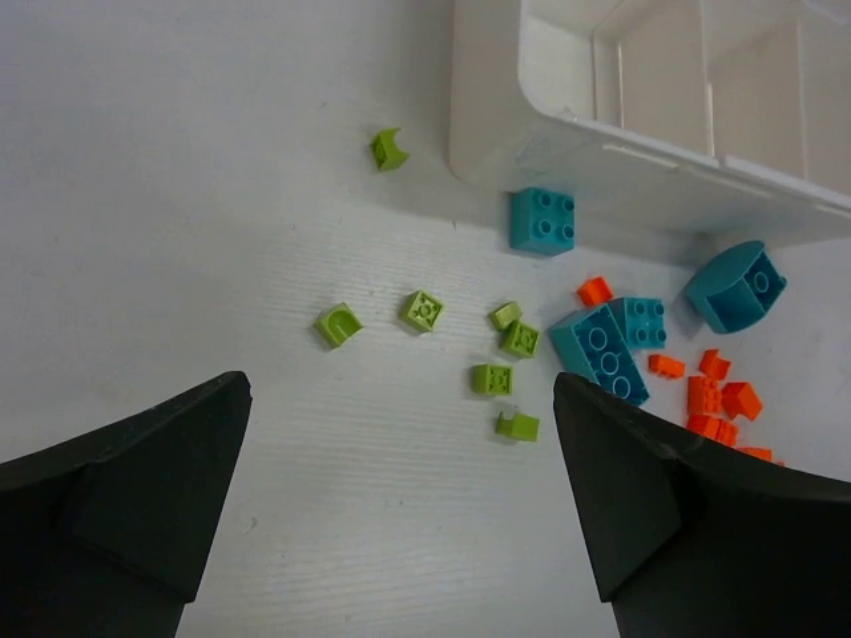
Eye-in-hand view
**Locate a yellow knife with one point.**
This photo doesn't show any yellow knife.

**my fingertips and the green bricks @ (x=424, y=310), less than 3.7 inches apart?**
No.

